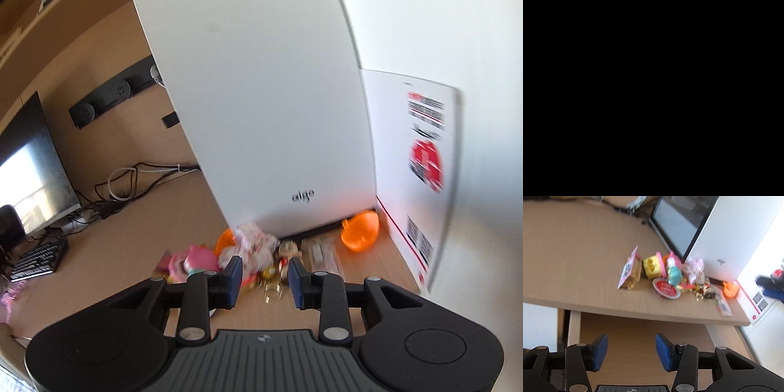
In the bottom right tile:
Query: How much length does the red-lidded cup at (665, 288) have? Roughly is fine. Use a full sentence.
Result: Taking its longest dimension, the red-lidded cup at (665, 288) measures about 2 inches.
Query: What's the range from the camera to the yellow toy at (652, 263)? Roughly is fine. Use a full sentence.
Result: The z-distance from the camera to the yellow toy at (652, 263) is 14 inches.
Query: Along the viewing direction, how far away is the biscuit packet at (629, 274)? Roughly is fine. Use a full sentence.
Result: Looking through the camera, the biscuit packet at (629, 274) is about 12 inches away.
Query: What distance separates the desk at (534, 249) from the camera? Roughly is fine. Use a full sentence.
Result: The range from the camera to the desk at (534, 249) is 13 inches.
